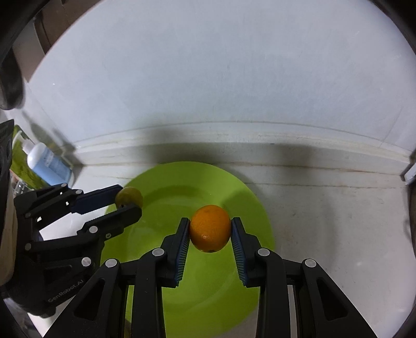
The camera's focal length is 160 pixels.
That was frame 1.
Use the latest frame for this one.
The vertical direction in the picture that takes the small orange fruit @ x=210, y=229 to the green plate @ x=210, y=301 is down.
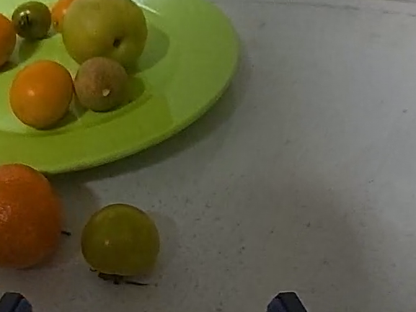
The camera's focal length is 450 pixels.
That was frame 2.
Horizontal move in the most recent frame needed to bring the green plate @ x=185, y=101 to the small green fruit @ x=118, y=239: left.
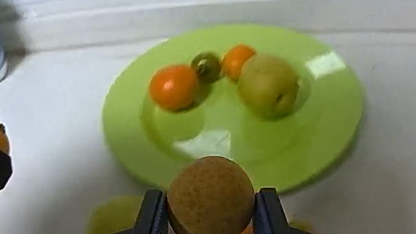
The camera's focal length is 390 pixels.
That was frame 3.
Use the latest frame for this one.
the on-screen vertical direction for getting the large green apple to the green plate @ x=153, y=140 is down
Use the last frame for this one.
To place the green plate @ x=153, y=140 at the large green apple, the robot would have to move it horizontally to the right in the image.
